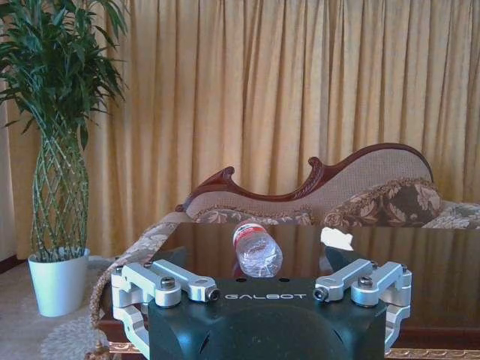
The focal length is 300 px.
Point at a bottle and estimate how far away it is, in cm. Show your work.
Position in the image: (258, 251)
Endpoints: (236, 255), (278, 244)
Size in pixels = sqrt((278 - 236)**2 + (255 - 244)**2) = 43 px
Actual size ~ 6.5 cm
Depth = focal length * actual size / size in pixels = 300 * 6.5 / 43 = 45.3 cm
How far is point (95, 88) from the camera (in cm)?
195.6
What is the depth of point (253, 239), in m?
0.46
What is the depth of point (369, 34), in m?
2.42
